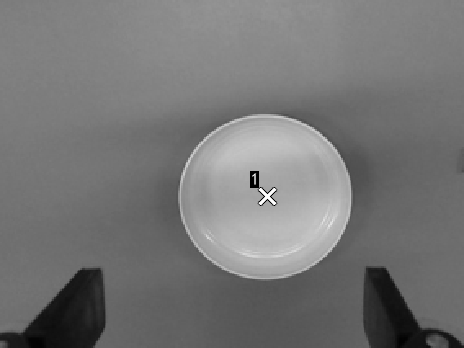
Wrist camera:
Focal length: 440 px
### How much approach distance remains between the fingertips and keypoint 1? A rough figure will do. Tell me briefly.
356 mm from the fingertips.

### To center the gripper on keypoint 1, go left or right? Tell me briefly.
Right, judging by the image.

